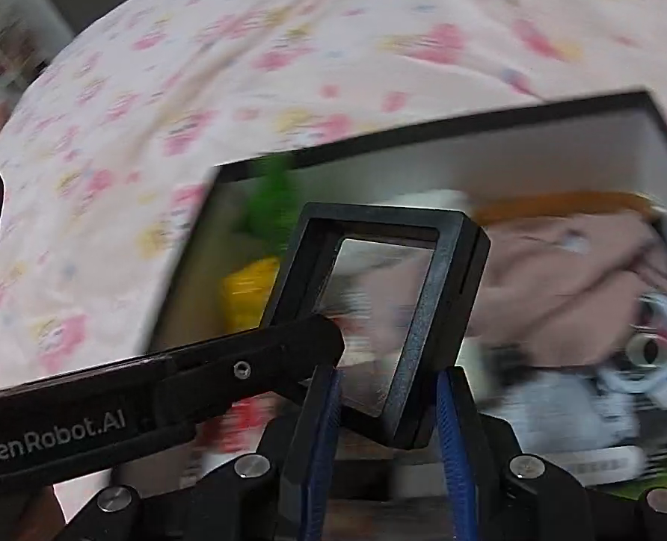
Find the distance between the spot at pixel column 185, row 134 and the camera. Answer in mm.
~543 mm.
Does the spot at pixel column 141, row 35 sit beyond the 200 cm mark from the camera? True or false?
False.
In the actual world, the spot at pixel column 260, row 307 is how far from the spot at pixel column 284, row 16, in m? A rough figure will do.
~0.55 m.
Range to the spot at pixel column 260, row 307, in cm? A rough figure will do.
~26 cm.
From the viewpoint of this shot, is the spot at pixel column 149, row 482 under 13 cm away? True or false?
False.
